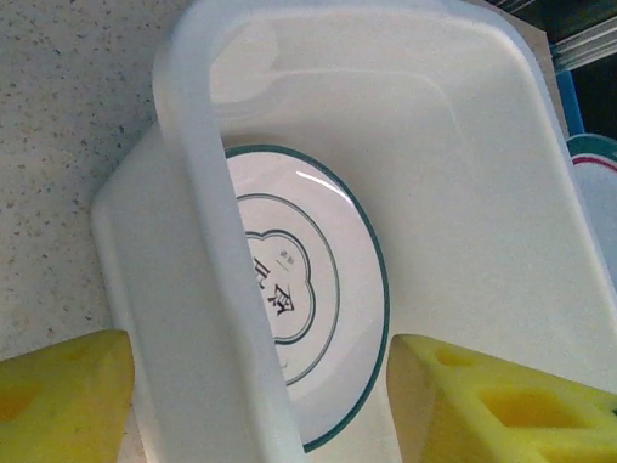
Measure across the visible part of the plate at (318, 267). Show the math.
True size: about 17.0 cm
Edges: (283, 147), (360, 408)
Size in the image = sqrt((360 - 283)^2 + (408 - 147)^2) = 272 px
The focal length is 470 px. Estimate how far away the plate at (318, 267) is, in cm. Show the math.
Depth = focal length * true size / size in the image = 470 * 17.0 / 272 = 29.4 cm
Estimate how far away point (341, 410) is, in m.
0.287
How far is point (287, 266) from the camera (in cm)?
30.2
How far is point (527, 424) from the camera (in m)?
0.071
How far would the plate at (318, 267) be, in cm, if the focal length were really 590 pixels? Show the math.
Depth = focal length * true size / size in the image = 590 * 17.0 / 272 = 36.9 cm
